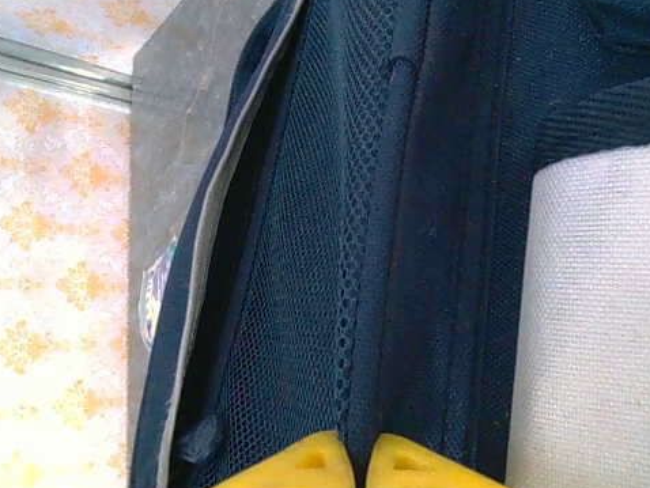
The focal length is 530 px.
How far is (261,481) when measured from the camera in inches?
2.87

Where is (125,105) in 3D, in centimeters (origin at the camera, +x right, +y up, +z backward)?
(-26.2, 18.3, -72.9)

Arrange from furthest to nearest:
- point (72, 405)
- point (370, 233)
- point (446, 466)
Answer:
point (72, 405) > point (370, 233) > point (446, 466)

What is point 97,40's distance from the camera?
2.114 feet

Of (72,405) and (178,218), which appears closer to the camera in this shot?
(178,218)

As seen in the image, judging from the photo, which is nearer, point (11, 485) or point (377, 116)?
point (377, 116)

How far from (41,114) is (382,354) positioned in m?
0.704

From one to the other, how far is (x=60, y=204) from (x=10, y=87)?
145mm

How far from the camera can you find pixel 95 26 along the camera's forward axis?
0.617 m

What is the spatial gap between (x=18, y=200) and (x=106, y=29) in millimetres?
222

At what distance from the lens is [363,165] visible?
0.330 ft

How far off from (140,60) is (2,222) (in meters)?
0.245

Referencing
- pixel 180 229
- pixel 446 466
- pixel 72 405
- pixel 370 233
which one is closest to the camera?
pixel 446 466

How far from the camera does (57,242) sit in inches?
26.10

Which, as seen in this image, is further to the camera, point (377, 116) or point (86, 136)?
point (86, 136)

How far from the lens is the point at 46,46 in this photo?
65.7 cm

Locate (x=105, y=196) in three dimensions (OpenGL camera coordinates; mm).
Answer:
(-281, 61, -706)

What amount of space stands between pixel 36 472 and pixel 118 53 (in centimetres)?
49.6

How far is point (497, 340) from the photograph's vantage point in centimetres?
13.2

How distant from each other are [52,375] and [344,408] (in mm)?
644

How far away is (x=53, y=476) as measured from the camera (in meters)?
0.617

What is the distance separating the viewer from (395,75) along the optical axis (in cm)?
10.1

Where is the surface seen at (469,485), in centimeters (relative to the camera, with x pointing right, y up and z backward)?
(2.0, -3.3, -7.0)
